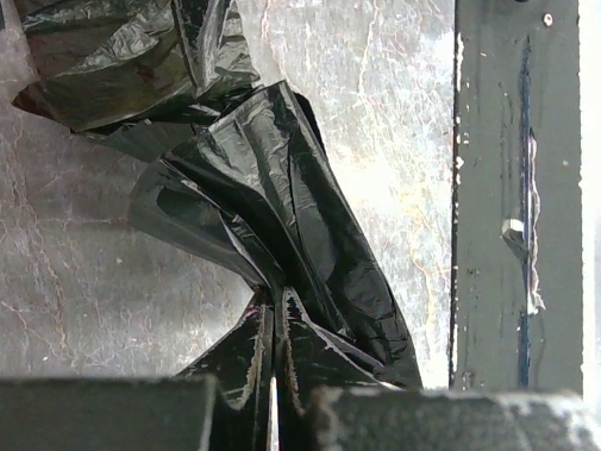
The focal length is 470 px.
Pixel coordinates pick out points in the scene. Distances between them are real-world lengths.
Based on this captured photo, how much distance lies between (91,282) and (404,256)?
0.196 meters

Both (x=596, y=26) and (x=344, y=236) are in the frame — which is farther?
(x=596, y=26)

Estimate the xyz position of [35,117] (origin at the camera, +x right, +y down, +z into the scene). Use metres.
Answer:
(-0.143, -0.058, 0.245)

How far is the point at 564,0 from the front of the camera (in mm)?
379

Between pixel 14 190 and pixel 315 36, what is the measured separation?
0.667ft

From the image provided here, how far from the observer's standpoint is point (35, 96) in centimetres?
24.2

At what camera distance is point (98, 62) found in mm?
244

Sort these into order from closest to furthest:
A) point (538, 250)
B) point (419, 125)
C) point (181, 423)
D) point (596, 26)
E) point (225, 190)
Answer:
1. point (181, 423)
2. point (225, 190)
3. point (419, 125)
4. point (538, 250)
5. point (596, 26)

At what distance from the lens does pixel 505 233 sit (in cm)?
34.4

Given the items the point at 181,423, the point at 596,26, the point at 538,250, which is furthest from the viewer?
the point at 596,26

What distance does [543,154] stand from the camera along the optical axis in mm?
360

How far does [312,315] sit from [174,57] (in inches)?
6.79

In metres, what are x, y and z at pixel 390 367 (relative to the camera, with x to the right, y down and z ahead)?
(0.027, 0.043, 0.142)

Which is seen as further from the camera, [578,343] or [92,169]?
[578,343]

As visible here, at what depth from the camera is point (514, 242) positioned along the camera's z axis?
1.135ft

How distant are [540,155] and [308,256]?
0.970ft

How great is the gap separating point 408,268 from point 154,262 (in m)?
0.166

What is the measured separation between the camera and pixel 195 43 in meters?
0.160

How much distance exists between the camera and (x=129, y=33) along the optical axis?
24.8cm

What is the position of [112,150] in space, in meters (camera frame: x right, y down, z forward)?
(-0.105, -0.042, 0.257)

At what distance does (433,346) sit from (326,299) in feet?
0.686

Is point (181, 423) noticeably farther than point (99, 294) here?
No

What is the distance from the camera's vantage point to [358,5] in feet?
1.049
